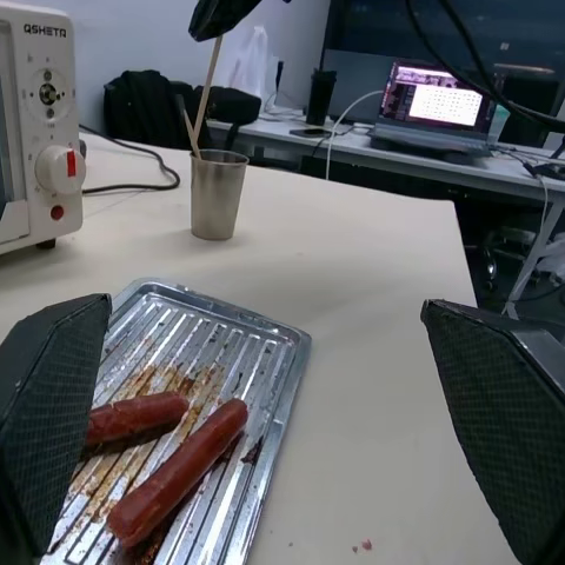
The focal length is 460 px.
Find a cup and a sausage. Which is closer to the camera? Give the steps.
Cup: at (218, 173), depth ≈ 47.0 cm
Sausage: at (145, 506), depth ≈ 19.0 cm
Compare the depths: 19.0 < 47.0
Closer to the camera: sausage
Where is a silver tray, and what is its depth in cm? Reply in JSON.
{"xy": [173, 338], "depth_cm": 32.9}
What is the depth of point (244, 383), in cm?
29.4
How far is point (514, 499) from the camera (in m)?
0.070
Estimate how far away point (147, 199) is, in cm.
61.4
